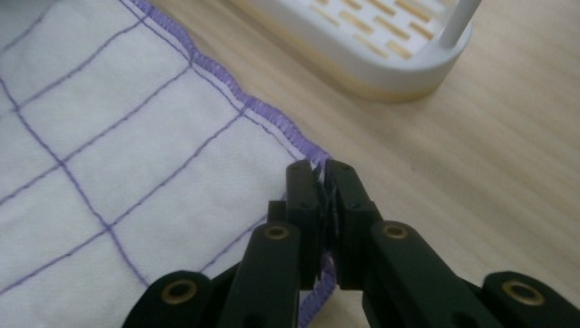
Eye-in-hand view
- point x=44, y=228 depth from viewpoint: 13.3 cm
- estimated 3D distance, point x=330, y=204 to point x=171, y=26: 15.1 cm
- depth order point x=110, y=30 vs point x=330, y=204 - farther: point x=110, y=30
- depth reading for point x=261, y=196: 11.9 cm
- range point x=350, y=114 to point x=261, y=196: 6.4 cm
